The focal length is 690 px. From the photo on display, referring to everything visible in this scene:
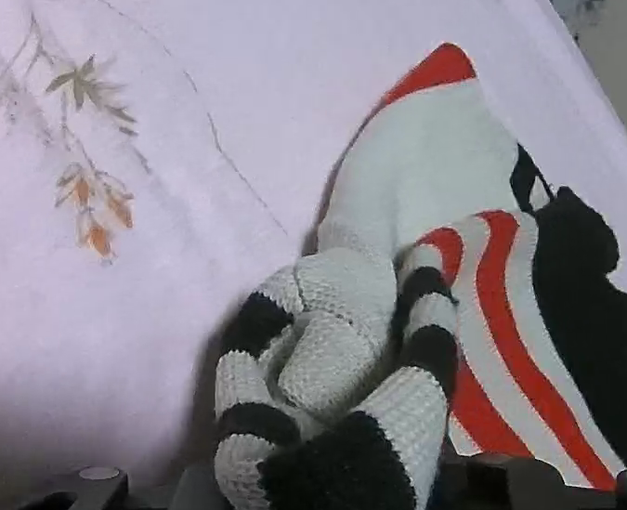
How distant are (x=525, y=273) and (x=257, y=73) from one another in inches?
4.42

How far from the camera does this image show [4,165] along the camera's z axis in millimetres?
116

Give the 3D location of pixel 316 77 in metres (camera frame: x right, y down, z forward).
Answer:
(0.000, -0.053, 0.203)

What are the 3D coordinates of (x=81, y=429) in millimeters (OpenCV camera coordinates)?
(-39, 29, 110)

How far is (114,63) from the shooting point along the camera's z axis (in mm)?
147

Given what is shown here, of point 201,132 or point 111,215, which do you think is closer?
point 111,215

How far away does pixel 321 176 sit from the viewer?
7.22 inches

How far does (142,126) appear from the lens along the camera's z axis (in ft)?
0.48

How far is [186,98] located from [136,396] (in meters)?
0.07

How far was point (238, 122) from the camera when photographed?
0.17 meters

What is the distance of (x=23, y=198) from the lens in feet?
0.39

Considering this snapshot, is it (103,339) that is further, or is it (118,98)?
(118,98)

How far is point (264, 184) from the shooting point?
6.49 inches

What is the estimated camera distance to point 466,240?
20.4cm

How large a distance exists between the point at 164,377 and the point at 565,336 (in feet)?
0.55

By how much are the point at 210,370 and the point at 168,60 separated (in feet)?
0.25

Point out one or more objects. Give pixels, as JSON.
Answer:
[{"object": "sweater", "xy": [335, 409]}]

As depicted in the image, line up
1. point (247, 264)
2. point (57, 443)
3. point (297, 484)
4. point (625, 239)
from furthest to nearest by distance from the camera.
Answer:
point (625, 239) → point (247, 264) → point (57, 443) → point (297, 484)
